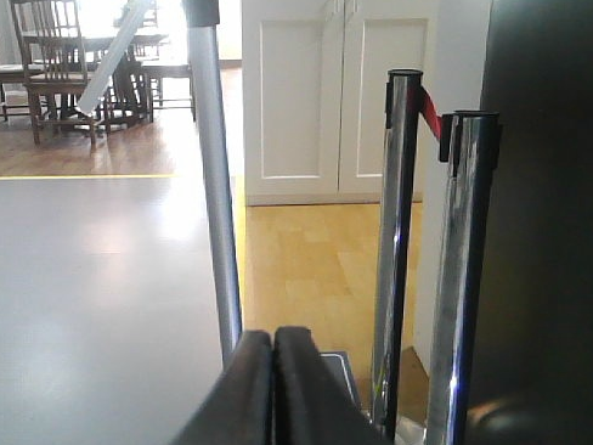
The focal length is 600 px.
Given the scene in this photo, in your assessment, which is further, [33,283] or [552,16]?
[33,283]

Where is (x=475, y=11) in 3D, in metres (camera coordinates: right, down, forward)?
(0.369, -0.435, 1.254)

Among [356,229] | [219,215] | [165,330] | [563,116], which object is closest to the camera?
[219,215]

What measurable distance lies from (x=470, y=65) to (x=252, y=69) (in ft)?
4.26

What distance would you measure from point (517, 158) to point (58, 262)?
74.24 inches

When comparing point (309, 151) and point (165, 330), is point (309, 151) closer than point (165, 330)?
No

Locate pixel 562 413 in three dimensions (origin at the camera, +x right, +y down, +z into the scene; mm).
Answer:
(359, 259, 843)

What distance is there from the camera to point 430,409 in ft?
3.03

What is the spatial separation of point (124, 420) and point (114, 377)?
17.2 cm

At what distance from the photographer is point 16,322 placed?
1.92 metres

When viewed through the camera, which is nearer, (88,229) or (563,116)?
(563,116)

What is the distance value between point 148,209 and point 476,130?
2.21 m

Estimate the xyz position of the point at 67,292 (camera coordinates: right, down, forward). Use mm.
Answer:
(-803, 245, 2089)

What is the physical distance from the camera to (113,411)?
1538mm

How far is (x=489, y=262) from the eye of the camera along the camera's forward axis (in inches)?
41.25

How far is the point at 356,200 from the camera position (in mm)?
2609

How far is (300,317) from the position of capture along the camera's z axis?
176.1 cm

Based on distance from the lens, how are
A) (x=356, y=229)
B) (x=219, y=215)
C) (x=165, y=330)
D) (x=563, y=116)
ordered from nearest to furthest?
(x=219, y=215)
(x=563, y=116)
(x=165, y=330)
(x=356, y=229)

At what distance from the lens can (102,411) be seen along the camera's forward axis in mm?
1538

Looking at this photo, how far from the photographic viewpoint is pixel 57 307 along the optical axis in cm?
200.2

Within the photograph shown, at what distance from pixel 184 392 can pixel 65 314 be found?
0.60 m

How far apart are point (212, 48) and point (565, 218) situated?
54.1 cm

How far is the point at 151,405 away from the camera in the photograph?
5.126 feet
